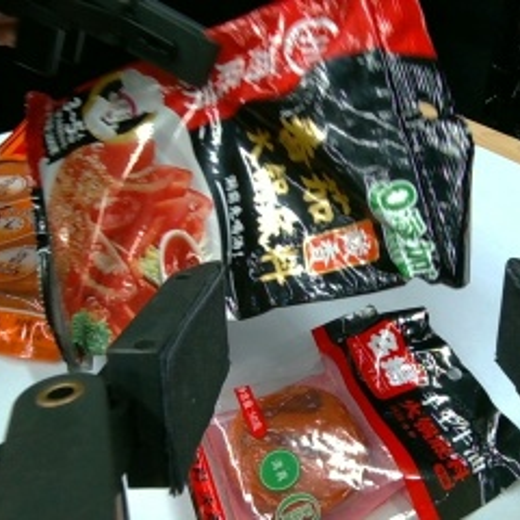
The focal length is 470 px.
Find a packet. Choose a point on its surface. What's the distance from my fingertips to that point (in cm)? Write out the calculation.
Where the fingertips would meet: at (361, 287), depth ~ 11.2 cm
Packet: at (326, 206), depth ~ 20.2 cm
Ahead = object depth - fingertip depth = 20.2 - 11.2 = 9.0 cm
Right of the fingertips ~ -0.8 cm
Down from the fingertips ~ -2.9 cm
Straight-line distance = sqrt(ahead**2 + right**2 + down**2) = sqrt(9.0**2 + (-0.8)**2 + (-2.9)**2) = 9.5 cm
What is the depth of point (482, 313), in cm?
29.1
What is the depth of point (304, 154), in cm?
20.4
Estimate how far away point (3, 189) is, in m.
0.360
